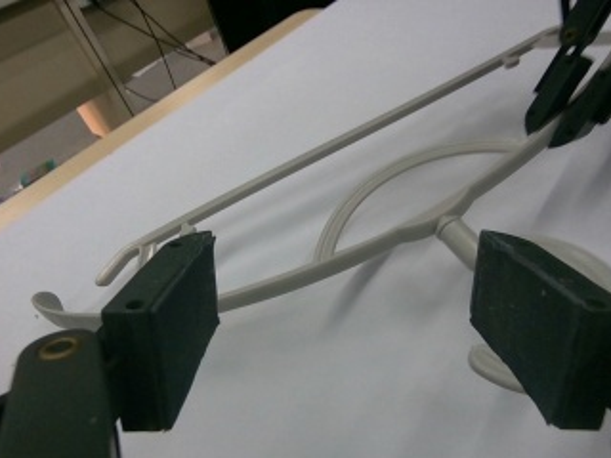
(1) How much extra distance from the camera does the spot at pixel [165, 23] have compared with the spot at pixel [50, 212], in cm?
Solution: 119 cm
(2) How much extra distance from the camera does the spot at pixel [25, 214] have compared with the spot at pixel [413, 313], in cm?
Solution: 16 cm
(3) How much extra distance from the camera does the spot at pixel [126, 75] have compared with the spot at pixel [510, 220], in cm?
Solution: 130 cm
(4) Please report the distance between the lens and the spot at pixel [596, 390]. Measure in cm.
Solution: 7 cm
